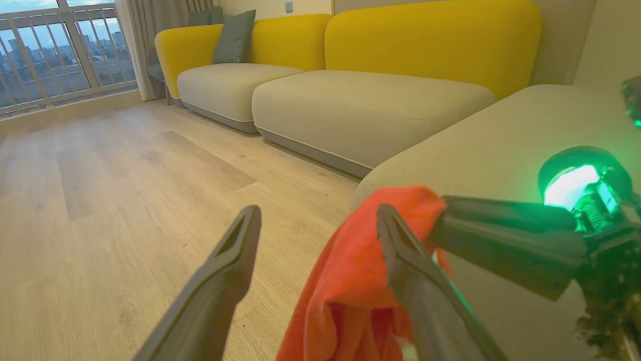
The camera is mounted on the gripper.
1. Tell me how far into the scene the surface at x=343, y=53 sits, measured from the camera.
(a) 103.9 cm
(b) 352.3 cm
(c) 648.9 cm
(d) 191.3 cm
d
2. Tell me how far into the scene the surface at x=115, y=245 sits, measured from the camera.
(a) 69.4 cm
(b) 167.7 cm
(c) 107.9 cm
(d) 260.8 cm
c
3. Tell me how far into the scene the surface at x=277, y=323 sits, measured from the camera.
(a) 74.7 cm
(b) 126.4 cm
a
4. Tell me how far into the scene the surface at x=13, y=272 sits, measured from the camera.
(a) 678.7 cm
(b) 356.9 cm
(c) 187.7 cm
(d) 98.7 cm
d
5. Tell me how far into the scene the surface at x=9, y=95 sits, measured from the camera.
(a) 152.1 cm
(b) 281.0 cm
b
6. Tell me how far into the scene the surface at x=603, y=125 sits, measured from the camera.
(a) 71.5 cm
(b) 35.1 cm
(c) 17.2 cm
a
